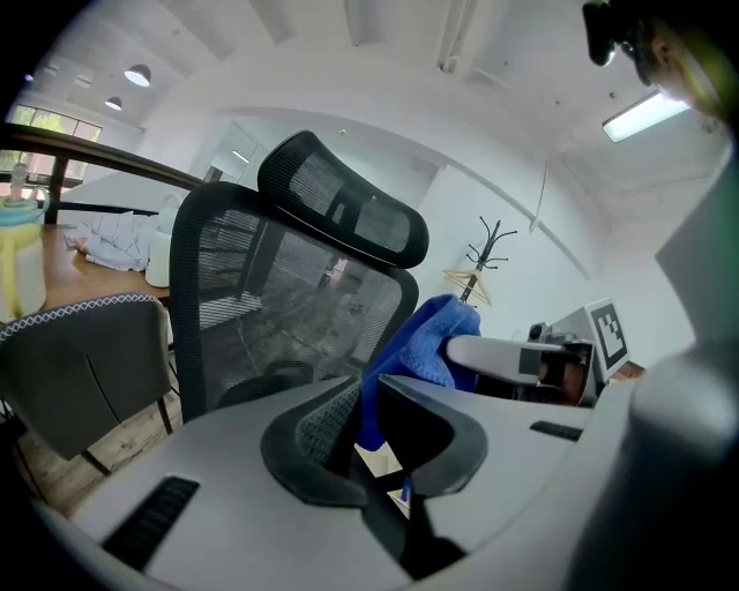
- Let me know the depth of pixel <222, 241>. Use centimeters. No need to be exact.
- Approximately 21 cm
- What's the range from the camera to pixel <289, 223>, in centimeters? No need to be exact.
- Approximately 26 cm
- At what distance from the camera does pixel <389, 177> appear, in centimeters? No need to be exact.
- Approximately 298 cm
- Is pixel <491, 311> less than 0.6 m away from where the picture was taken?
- Nope
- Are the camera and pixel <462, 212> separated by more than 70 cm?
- Yep
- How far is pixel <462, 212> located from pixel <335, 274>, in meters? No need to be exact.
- Approximately 1.53 m
